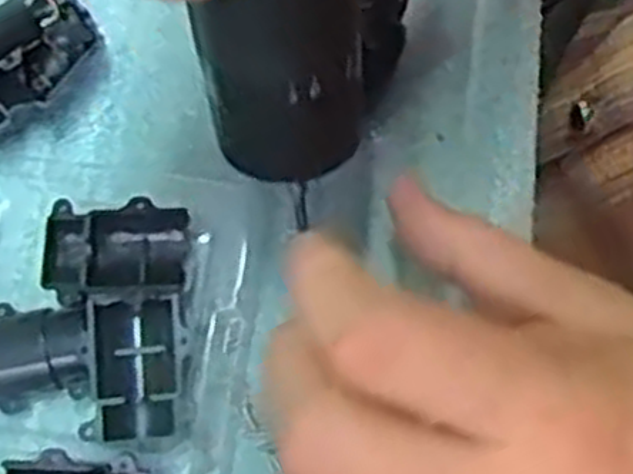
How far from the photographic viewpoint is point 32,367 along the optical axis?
27.8cm

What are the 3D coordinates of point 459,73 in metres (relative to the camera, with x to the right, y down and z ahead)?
(0.043, -0.049, 0.308)

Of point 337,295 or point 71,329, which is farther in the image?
point 71,329

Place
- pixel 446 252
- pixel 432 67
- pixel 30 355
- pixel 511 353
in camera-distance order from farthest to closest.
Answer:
pixel 432 67, pixel 30 355, pixel 446 252, pixel 511 353

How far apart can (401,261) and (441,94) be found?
53 millimetres

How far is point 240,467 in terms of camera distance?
28.0 cm

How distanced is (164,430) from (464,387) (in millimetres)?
104

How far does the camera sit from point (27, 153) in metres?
0.306

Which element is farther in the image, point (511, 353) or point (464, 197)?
point (464, 197)

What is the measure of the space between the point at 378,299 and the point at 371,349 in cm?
1.2

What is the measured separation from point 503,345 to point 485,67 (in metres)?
0.130

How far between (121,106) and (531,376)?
16.7 centimetres

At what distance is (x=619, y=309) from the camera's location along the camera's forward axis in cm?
23.3

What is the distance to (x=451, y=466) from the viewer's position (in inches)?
7.91

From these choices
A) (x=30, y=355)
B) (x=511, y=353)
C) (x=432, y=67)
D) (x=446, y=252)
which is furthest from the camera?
(x=432, y=67)

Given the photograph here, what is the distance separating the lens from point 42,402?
0.927ft

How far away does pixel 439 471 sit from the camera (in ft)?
0.662

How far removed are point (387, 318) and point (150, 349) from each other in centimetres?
9.8

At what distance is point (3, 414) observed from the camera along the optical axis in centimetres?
28.2

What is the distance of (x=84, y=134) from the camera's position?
0.310 m

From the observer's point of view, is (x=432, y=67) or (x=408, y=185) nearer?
(x=408, y=185)

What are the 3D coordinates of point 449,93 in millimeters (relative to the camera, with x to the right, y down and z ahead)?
(40, -43, 307)

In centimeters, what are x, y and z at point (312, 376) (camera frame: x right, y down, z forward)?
(-0.1, 2.9, 21.3)
